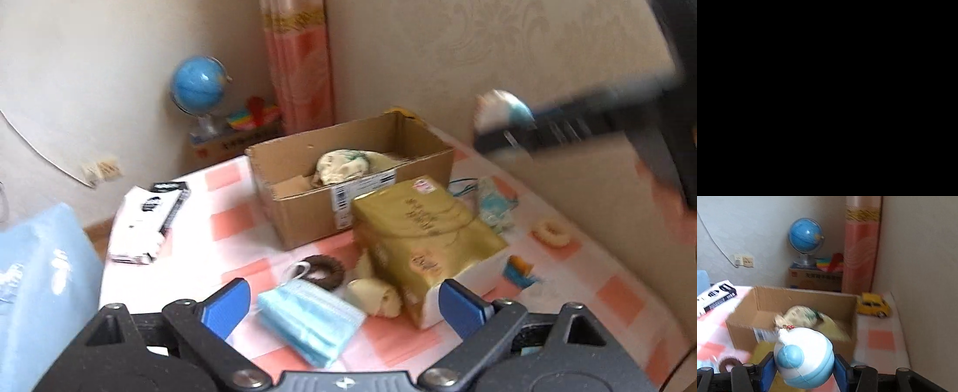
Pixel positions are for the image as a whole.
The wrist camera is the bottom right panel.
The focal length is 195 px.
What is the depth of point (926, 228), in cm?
28.8
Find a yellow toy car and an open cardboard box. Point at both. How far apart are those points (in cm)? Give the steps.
Yellow toy car: at (874, 304), depth ≈ 42.8 cm
Open cardboard box: at (791, 300), depth ≈ 41.9 cm
Difference across the image ≈ 19.0 cm
Depth difference = 42.8 - 41.9 = 0.9 cm
Straight-line distance = sqrt(difference across the image^2 + depth difference^2) = sqrt(19.0^2 + 0.9^2) = 19.0 cm
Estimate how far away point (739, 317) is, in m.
0.362
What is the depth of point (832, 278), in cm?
108.4
